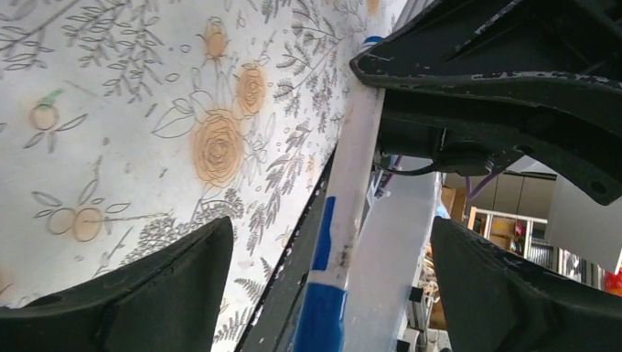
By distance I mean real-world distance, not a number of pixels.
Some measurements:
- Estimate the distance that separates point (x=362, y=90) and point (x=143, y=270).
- 11.1 cm.
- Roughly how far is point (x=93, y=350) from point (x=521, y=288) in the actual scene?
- 7.8 cm.
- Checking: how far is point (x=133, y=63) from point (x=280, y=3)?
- 11.8 cm.
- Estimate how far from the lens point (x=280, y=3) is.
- 24.7 cm.
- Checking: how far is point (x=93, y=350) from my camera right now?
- 6.5 cm.
